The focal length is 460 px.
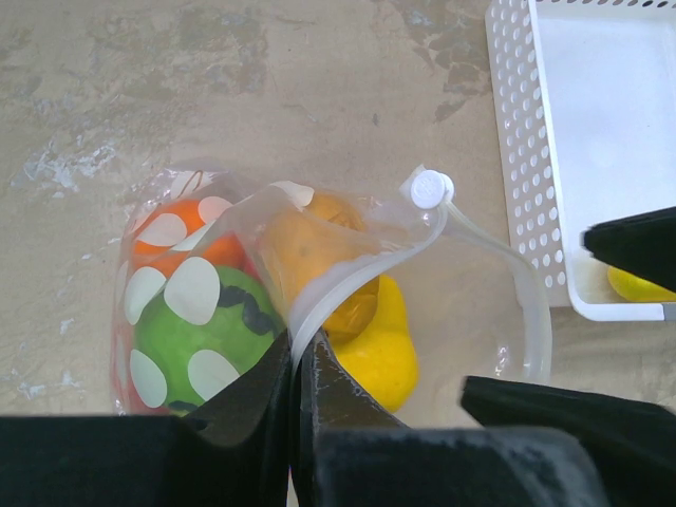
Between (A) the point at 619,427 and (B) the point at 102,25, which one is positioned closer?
(A) the point at 619,427

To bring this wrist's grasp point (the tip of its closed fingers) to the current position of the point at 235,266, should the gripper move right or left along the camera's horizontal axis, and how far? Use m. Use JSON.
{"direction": "left", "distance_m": 0.040}

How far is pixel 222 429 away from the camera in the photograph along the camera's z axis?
0.068 metres

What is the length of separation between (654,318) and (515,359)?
103 mm

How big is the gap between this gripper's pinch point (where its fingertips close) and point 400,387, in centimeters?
12.1

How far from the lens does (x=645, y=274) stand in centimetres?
17.0

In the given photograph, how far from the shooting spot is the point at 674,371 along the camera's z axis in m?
0.379

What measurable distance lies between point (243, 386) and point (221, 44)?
359mm

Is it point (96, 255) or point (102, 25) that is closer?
point (96, 255)

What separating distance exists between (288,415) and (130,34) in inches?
15.49

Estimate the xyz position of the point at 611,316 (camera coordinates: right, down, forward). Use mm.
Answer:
(172, 40, 288)

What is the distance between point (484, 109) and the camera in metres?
0.400

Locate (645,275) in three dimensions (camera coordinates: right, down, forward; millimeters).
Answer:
(115, 8, 170)

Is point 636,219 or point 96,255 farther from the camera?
point 96,255

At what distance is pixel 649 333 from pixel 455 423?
0.185 m

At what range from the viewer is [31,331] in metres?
0.318

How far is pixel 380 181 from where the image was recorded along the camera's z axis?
374 mm

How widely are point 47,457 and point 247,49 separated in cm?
40.0

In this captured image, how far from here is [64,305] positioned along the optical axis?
1.063 ft

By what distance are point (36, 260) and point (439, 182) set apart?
304 mm

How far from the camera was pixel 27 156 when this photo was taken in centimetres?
33.9

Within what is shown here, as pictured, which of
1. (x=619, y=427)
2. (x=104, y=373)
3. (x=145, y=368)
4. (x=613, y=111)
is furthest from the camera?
(x=613, y=111)

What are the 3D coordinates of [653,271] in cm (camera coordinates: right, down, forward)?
(11.5, 0.7, 16.7)

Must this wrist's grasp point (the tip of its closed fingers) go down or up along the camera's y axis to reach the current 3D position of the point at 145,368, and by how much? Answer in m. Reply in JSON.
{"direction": "down", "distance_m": 0.028}

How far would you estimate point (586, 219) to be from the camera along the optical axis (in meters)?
0.390

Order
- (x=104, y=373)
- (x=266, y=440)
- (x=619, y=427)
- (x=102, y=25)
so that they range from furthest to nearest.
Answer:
(x=102, y=25)
(x=104, y=373)
(x=619, y=427)
(x=266, y=440)

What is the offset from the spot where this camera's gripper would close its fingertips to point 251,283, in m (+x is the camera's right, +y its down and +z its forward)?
(-0.031, -0.011, 0.073)
